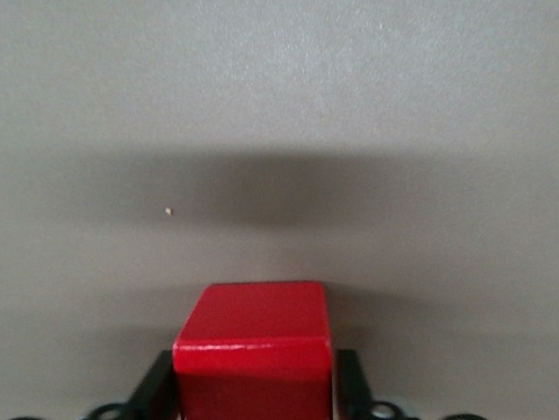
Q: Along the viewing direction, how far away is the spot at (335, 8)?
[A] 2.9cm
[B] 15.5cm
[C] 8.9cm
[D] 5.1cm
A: [B]
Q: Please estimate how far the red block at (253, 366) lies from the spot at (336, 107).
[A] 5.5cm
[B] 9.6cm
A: [B]
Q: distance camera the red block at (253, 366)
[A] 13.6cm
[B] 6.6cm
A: [A]
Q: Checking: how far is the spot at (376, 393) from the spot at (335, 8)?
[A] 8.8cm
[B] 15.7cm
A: [B]
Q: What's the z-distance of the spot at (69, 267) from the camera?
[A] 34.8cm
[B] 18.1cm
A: [B]
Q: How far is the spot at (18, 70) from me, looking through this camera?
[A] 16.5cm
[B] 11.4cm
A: [A]
